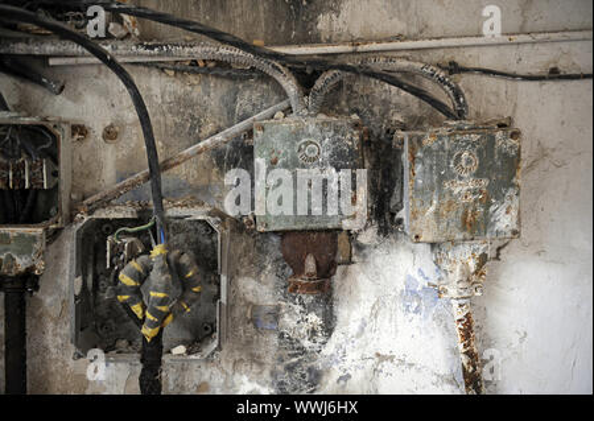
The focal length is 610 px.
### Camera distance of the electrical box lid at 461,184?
0.914 m

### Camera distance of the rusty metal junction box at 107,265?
0.962 m

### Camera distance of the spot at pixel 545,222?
1.022 m

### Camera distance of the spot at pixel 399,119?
1.018 m

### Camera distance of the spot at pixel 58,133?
0.969 m

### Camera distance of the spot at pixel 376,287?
1.040 m

